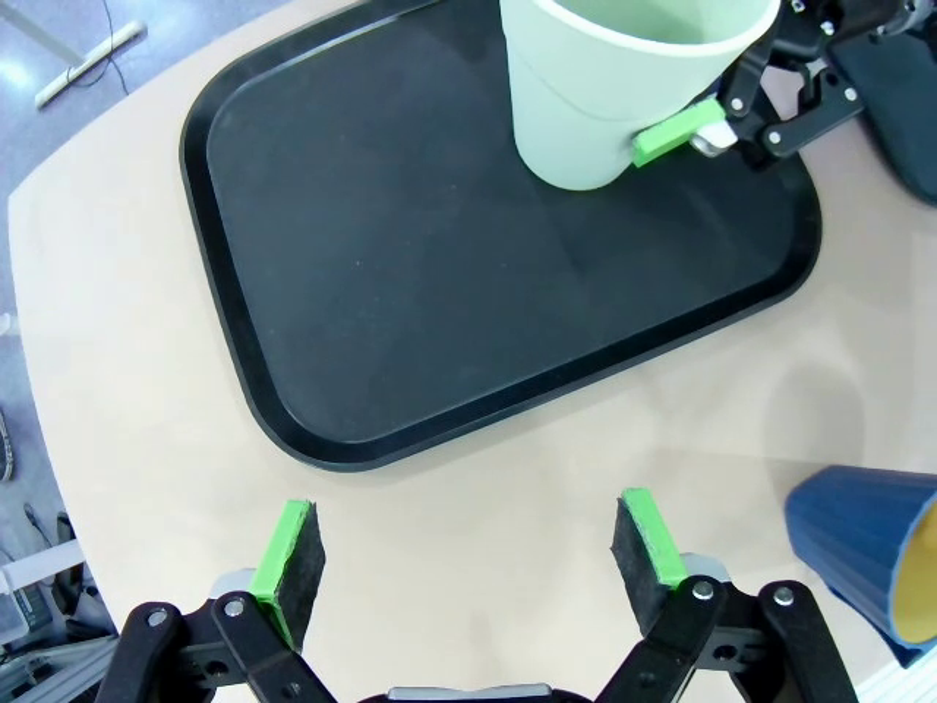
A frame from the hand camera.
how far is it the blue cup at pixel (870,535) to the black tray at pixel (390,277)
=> 27.1cm
